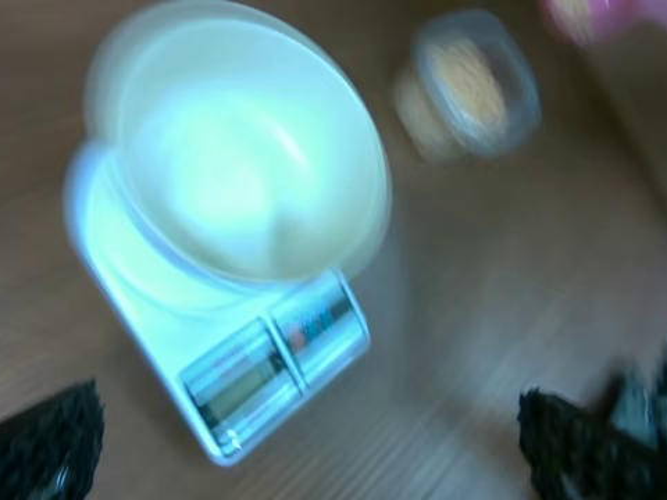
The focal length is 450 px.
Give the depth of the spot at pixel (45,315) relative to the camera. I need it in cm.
25.7 cm

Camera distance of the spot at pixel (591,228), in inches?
24.5 in

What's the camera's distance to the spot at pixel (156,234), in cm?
20.4 cm

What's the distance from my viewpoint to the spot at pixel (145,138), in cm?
26.9 cm

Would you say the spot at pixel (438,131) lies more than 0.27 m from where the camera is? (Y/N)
Y

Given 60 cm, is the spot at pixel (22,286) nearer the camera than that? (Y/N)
Y

